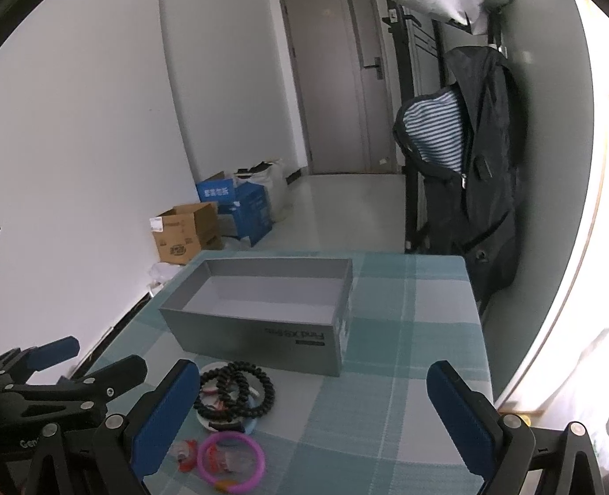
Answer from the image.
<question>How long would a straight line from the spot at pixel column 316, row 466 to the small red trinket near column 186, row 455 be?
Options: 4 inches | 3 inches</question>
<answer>4 inches</answer>
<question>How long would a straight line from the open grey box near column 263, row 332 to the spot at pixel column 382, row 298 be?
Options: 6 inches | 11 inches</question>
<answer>6 inches</answer>
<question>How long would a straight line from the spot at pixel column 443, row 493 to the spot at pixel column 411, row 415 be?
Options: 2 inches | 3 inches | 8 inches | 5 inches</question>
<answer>3 inches</answer>
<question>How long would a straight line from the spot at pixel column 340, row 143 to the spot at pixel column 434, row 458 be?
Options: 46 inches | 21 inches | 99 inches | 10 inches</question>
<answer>99 inches</answer>
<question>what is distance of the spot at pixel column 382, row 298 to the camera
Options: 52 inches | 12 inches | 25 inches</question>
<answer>12 inches</answer>
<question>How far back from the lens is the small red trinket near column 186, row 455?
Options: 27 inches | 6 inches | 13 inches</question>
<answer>6 inches</answer>
